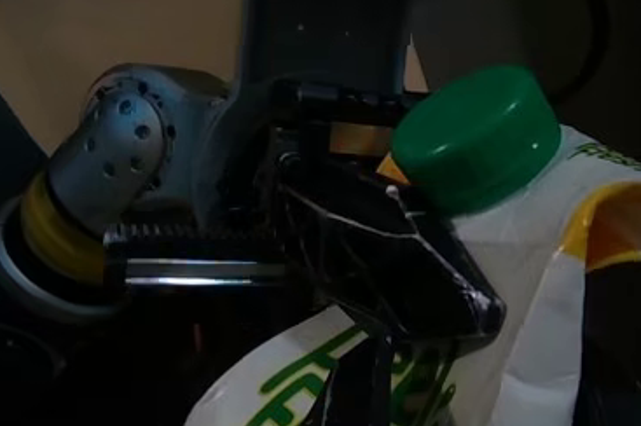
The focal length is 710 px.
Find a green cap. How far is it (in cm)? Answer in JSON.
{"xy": [482, 137], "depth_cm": 10.4}
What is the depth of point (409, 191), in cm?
11.6
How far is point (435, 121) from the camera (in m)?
0.115
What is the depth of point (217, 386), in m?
0.144
